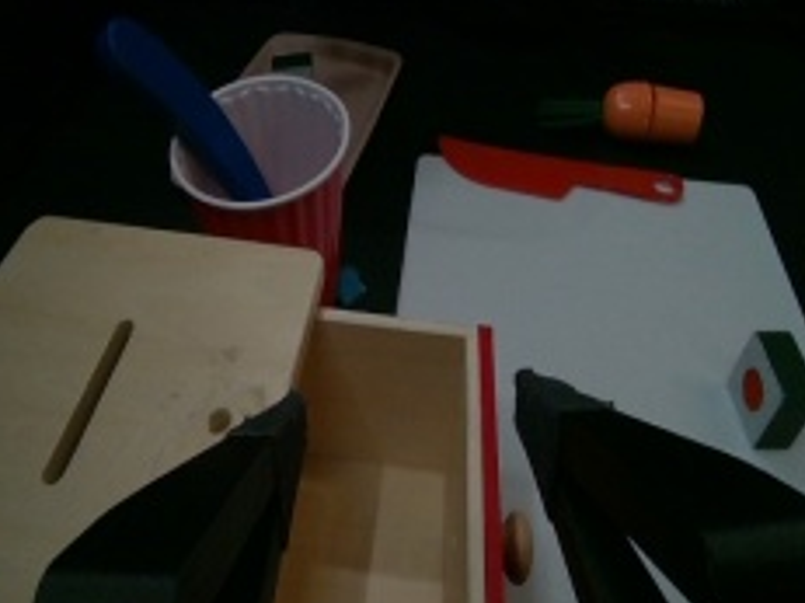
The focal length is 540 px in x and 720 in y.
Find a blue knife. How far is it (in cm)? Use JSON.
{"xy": [151, 71], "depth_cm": 25.5}
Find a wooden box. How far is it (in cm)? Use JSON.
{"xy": [137, 357], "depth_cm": 20.2}
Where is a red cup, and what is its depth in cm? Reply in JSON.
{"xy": [256, 134], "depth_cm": 31.9}
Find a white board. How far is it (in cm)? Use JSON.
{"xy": [604, 287], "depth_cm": 35.3}
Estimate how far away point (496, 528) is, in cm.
18.0
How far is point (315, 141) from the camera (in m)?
0.314
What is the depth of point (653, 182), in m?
0.404
